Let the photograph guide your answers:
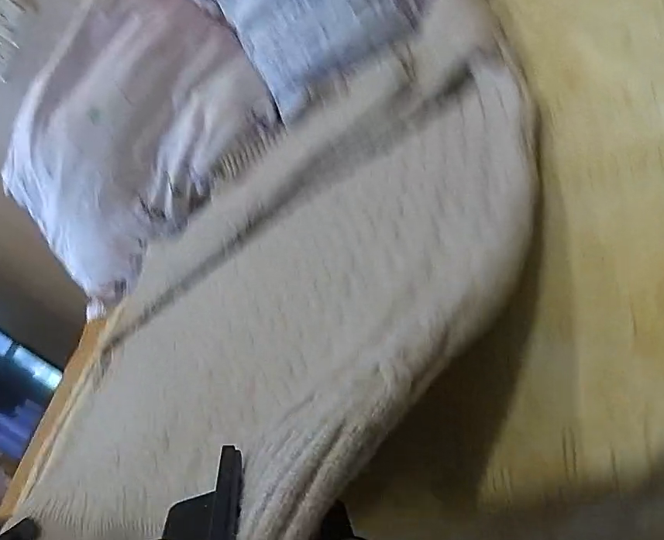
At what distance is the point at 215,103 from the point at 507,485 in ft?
1.692

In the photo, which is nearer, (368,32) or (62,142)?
(368,32)

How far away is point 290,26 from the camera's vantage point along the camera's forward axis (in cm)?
42.7

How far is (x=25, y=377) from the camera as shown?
107.5 cm

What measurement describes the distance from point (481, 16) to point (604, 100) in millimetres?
124

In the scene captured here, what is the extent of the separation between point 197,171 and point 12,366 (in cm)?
91.7

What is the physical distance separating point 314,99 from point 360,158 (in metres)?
0.186

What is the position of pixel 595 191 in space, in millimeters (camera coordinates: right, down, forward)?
(90, -29, 144)

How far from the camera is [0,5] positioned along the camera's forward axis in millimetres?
554

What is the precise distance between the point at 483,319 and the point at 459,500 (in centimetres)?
5.4

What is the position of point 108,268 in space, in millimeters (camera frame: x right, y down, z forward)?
(-348, -10, 691)

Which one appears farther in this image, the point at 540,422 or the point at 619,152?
the point at 619,152

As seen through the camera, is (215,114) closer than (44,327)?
Yes

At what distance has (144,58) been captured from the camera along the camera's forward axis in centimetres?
50.9

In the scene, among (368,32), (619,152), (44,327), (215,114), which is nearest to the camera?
(619,152)

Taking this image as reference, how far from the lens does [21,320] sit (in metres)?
1.064

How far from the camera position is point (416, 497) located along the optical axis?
0.125 m

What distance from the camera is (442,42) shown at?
27.4 cm

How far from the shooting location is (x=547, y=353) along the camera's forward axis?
0.401 ft

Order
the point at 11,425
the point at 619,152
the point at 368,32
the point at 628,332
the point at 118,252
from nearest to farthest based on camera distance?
the point at 628,332 < the point at 619,152 < the point at 368,32 < the point at 118,252 < the point at 11,425

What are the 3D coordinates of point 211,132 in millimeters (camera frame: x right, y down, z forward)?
(-136, -163, 531)

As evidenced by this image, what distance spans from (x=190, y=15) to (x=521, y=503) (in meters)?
0.570

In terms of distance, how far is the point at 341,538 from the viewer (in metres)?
0.085
